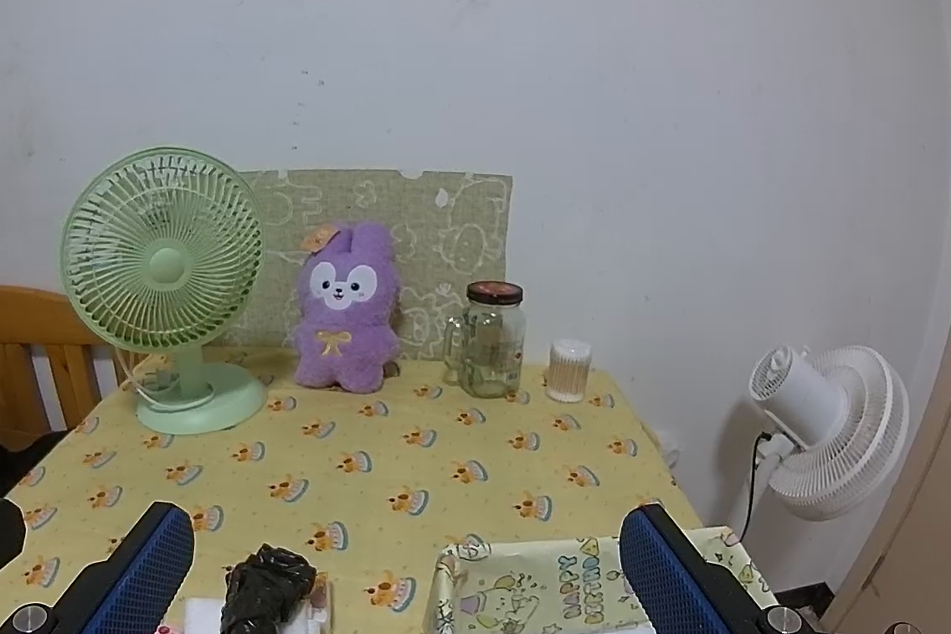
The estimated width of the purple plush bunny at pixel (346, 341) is 120 mm.
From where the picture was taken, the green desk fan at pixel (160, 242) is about 442 mm away.
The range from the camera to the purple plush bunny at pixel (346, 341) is 652 mm.
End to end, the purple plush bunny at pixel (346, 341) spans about 225 mm.
